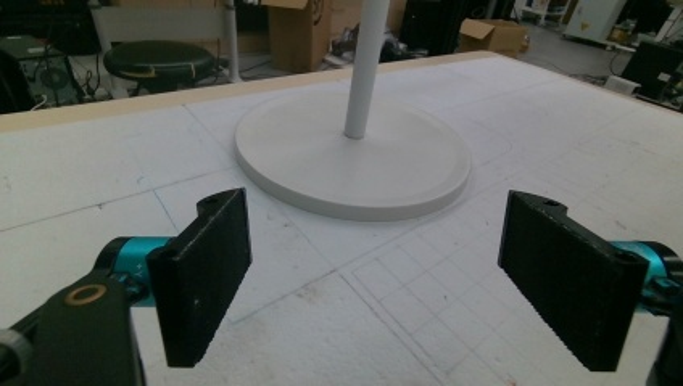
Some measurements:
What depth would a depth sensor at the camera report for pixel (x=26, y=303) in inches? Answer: Roughly 6.6 in
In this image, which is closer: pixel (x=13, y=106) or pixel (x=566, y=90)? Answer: Pixel (x=566, y=90)
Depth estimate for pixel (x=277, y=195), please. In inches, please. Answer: Roughly 10.0 in
